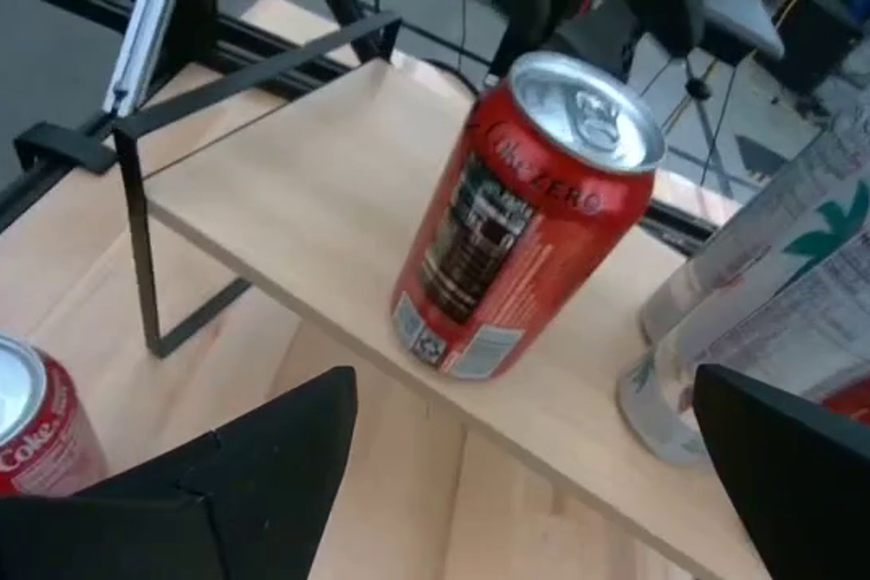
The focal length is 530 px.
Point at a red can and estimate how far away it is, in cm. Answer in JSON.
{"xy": [519, 210], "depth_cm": 15.4}
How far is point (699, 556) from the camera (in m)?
0.23
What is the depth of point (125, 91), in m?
0.43
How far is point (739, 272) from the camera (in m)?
0.20
